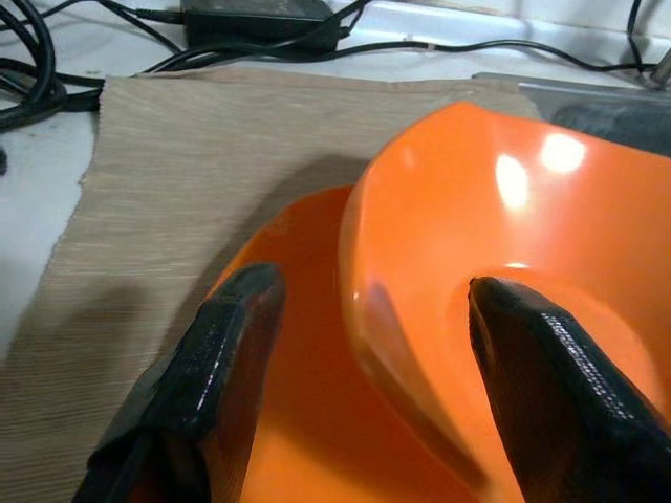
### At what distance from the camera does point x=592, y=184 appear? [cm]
19.5 cm

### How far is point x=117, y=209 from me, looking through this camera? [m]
0.206 m

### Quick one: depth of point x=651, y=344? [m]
0.180 m

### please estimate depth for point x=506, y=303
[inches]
3.3 in

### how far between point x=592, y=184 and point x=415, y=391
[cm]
15.2 cm

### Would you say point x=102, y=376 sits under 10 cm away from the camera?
no

